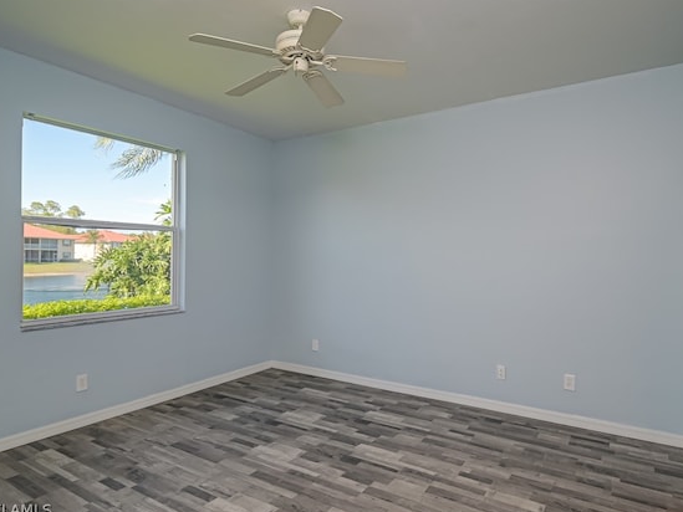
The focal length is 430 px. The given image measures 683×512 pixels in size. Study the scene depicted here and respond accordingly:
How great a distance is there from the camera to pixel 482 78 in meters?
3.15

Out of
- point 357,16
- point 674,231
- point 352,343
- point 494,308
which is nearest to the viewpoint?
point 357,16

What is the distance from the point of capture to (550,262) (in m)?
3.32

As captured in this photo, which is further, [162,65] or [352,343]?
[352,343]

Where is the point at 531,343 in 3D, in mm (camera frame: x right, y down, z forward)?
(1551, 713, 3403)

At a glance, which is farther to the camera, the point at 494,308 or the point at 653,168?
the point at 494,308

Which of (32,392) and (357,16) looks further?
(32,392)

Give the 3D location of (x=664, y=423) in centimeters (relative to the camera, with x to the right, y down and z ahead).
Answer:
(227, 118, 289)

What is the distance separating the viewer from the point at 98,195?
3.57m

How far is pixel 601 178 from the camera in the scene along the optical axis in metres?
3.11

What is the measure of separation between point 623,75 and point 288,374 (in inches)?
161

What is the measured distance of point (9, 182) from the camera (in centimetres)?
298

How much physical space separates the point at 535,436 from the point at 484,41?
2.73 m

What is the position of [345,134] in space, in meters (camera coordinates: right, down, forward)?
(0.05, -1.28, 4.53)

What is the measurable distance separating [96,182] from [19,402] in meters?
1.69

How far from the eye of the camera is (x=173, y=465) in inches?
107

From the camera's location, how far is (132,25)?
2.58m

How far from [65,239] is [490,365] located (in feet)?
11.7

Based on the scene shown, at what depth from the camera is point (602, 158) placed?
10.2ft

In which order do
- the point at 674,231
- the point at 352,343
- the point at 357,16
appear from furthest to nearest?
the point at 352,343 > the point at 674,231 > the point at 357,16

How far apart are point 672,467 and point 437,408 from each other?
1.64 m

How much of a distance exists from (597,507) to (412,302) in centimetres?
217

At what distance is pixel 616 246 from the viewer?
10.0ft
